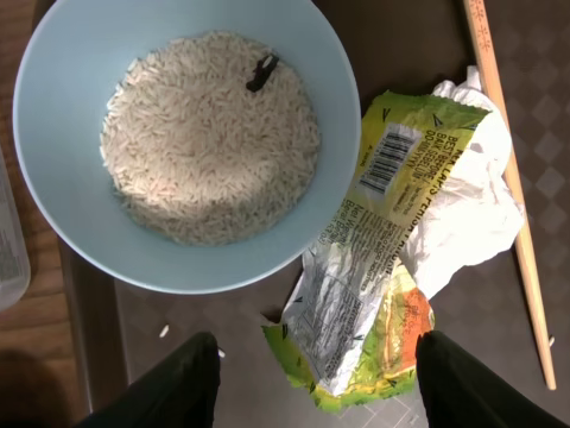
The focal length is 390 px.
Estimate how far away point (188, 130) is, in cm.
16.4
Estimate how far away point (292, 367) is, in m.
0.172
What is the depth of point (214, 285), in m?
0.142
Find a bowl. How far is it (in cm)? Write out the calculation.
Pixel: (94, 35)
Opposite edges: (16, 146), (358, 146)
Apparent span = 358 - 16 = 342 px
Real span: about 11.8 cm
Depth = focal length * real span / apparent span = 390 * 11.8 / 342 = 13.5 cm
